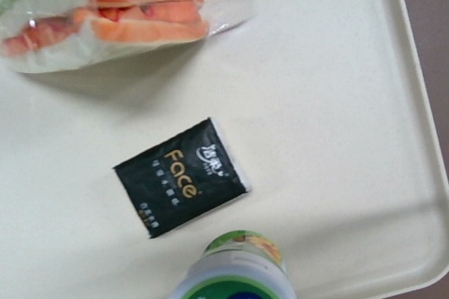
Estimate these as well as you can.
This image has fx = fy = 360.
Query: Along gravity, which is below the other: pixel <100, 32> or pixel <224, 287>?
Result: pixel <100, 32>
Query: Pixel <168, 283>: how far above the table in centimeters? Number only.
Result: 0.0
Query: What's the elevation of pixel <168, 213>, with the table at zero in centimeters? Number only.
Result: 2.9
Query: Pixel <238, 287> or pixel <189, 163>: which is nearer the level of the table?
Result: pixel <189, 163>
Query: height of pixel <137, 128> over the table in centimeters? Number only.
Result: 0.0
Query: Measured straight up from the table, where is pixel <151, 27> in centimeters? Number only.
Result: 6.8
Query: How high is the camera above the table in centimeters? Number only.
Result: 25.8
